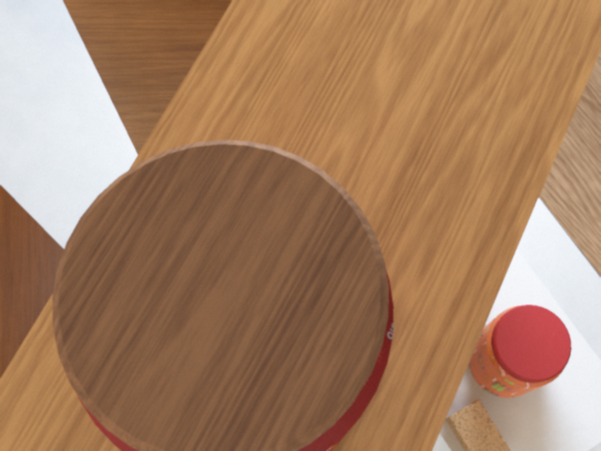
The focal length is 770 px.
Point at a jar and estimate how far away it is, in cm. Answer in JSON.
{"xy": [520, 350], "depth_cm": 78.5}
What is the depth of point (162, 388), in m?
0.15
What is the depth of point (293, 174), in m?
0.17
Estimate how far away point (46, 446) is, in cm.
28.6
